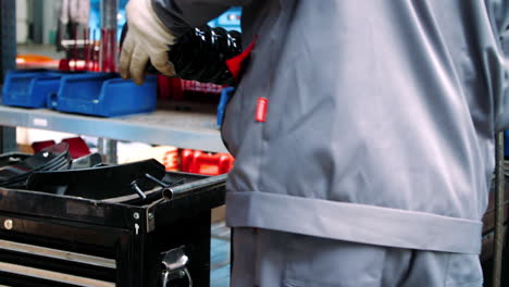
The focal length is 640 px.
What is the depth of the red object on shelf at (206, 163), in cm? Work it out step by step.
Endpoints: (180, 160), (232, 166)
Real span ≈ 24.9 cm
Span in pixels = √((232 − 180)² + (166 − 160)²) = 52 px
Distance from the camera = focal length × real span ÷ span in pixels = 640 × 24.9 ÷ 52 = 306.5 cm
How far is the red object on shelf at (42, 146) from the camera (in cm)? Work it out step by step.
Endpoints: (32, 150), (54, 140)
Real span ≈ 11.6 cm
Span in pixels = √((54 − 32)² + (150 − 140)²) = 24 px
Distance from the camera = focal length × real span ÷ span in pixels = 640 × 11.6 ÷ 24 = 309.3 cm
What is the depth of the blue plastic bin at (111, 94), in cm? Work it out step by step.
Endpoints: (58, 90), (157, 97)
Real span ≈ 38.8 cm
Span in pixels = √((157 − 58)² + (97 − 90)²) = 99 px
Distance from the camera = focal length × real span ÷ span in pixels = 640 × 38.8 ÷ 99 = 250.8 cm
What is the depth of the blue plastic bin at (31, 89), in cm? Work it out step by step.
Endpoints: (1, 89), (57, 90)
Real span ≈ 22.8 cm
Span in pixels = √((57 − 1)² + (90 − 89)²) = 56 px
Distance from the camera = focal length × real span ÷ span in pixels = 640 × 22.8 ÷ 56 = 260.6 cm
